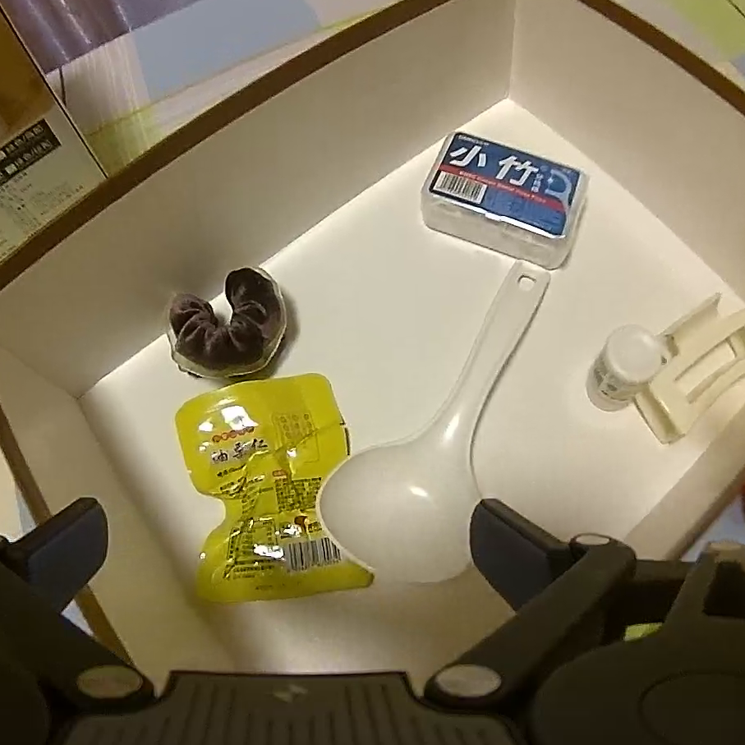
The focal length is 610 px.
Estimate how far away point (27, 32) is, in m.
1.175
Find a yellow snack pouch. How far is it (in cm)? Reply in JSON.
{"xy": [268, 483], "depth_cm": 27.8}
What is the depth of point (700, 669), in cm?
5.2
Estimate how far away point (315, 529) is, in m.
0.274
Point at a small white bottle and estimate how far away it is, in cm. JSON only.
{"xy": [620, 364], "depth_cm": 23.9}
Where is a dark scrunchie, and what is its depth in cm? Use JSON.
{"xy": [229, 332], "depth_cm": 29.3}
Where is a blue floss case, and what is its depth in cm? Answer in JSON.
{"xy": [506, 195], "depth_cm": 30.0}
